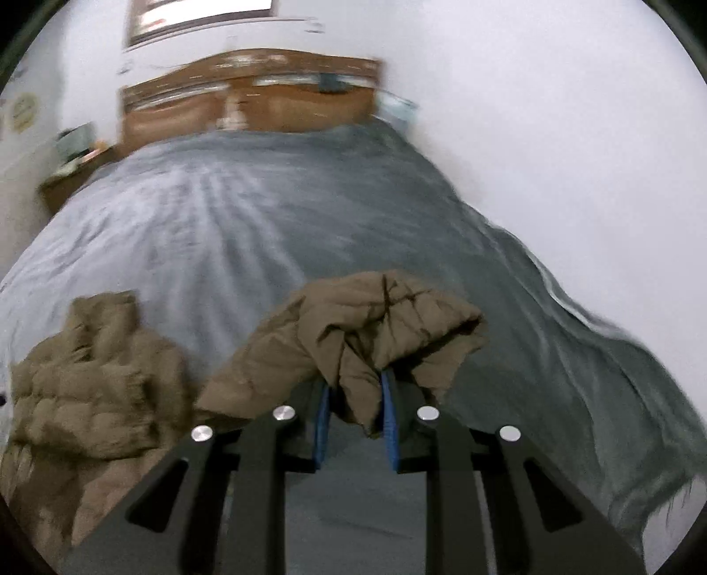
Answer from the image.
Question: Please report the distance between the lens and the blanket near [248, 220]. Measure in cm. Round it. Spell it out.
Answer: Sixty-six centimetres

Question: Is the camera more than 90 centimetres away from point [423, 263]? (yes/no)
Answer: No

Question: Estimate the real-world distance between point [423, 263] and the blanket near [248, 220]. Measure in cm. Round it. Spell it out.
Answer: Forty-six centimetres

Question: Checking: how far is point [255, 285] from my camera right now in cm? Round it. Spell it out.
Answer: Fifty centimetres

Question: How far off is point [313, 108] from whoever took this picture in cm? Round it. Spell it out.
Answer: One hundred thirty centimetres

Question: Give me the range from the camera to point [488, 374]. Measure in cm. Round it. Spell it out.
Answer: Forty centimetres

